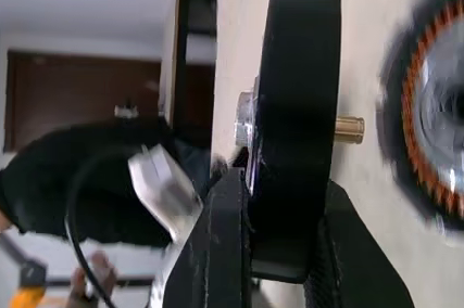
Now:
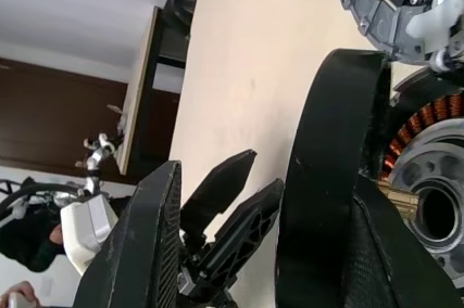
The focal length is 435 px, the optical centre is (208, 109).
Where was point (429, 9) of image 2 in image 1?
out of view
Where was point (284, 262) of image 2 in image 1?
on the gripper
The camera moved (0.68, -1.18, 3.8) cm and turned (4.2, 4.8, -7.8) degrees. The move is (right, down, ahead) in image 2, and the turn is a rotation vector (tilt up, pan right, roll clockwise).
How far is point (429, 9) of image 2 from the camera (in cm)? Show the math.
Match in image 1: out of view, so can't triangulate
Estimated depth ≈ 14.1 cm
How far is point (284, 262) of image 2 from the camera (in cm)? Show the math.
Match in image 1: it moves with the camera, so can't triangulate
Estimated depth ≈ 8.2 cm
